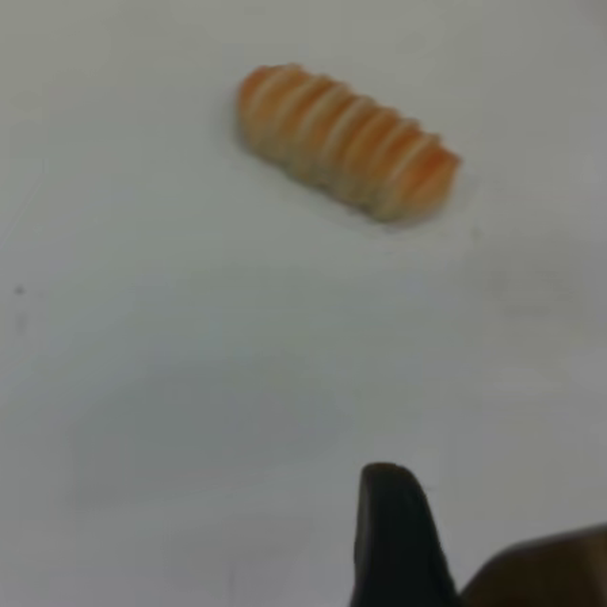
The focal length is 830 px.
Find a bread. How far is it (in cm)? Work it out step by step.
Location: (347, 140)
Edge pixels: (238, 91), (448, 196)
Span in the image = sqrt((448 - 238)^2 + (196 - 91)^2) = 235 px
Real span: about 14.3 cm
Distance from the camera = focal length * real span / span in the image = 830 * 14.3 / 235 = 50.5 cm
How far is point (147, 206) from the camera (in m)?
0.514
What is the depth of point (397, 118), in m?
0.487
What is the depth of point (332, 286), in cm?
48.4
